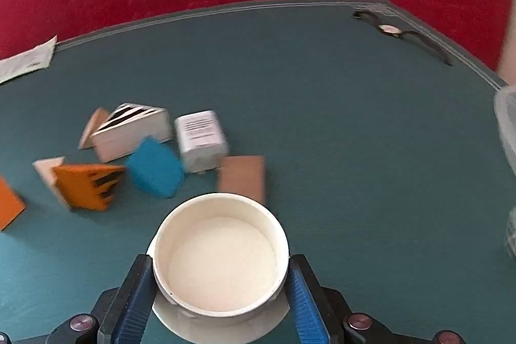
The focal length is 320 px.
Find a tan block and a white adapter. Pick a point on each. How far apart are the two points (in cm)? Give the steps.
Tan block: at (242, 177), depth: about 19.9 cm
White adapter: at (203, 140), depth: about 21.4 cm
Gap across the image: about 3.7 cm
Depth gap = 21.4 - 19.9 = 1.5 cm
Total distance = sqrt(gap across the image^2 + depth gap^2) = sqrt(3.7^2 + 1.5^2) = 4.0 cm
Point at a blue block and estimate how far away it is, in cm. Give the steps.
Position in the image: (154, 168)
Edges: (135, 150), (178, 189)
Size in pixels = sqrt((178 - 135)^2 + (189 - 150)^2) = 58 px
Actual size: about 3.9 cm
Depth = focal length * actual size / size in pixels = 320 * 3.9 / 58 = 21.5 cm
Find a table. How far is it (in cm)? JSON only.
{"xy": [324, 127], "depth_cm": 24.7}
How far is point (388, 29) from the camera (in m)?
0.38
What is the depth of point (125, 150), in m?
0.24
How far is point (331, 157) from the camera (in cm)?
22.4
